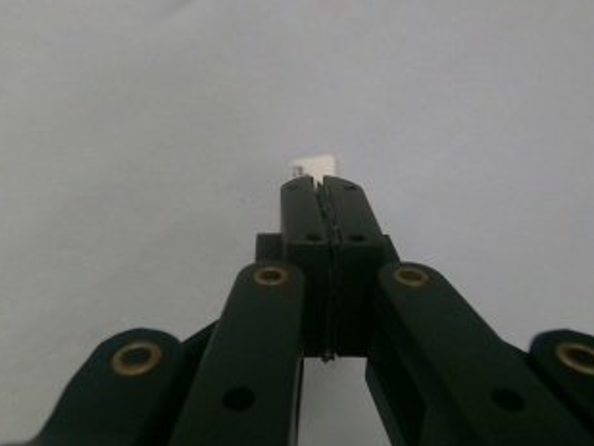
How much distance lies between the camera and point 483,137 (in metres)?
0.152

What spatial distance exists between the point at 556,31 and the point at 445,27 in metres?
0.047

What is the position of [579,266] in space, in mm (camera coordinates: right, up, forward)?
(95, -15, 140)

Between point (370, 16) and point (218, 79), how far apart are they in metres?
0.066

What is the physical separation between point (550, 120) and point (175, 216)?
5.55 inches

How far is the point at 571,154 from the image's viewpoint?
0.153m

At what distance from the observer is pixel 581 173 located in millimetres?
151

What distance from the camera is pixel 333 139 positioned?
147mm

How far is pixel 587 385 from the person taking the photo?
5.6cm

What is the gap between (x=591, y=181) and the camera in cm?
15.0

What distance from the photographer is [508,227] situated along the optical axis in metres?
0.142

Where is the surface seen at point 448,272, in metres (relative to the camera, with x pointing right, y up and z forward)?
(0.049, -0.016, 0.136)

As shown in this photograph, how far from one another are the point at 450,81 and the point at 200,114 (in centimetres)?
9.4

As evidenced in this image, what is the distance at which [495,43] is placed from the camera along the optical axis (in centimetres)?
16.6

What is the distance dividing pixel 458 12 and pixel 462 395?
0.165 metres

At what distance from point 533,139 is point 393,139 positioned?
0.174 feet

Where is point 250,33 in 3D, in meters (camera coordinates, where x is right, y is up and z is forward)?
(-0.018, 0.072, 0.158)

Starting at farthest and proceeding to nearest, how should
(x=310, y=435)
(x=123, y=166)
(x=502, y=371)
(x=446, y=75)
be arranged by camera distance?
(x=446, y=75) > (x=123, y=166) > (x=310, y=435) > (x=502, y=371)

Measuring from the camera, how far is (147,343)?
6.3 cm

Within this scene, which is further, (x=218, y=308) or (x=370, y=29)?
(x=370, y=29)

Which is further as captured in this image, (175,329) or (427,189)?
(427,189)

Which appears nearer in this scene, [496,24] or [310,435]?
[310,435]

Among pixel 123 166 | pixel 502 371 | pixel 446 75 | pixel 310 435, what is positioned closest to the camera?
pixel 502 371
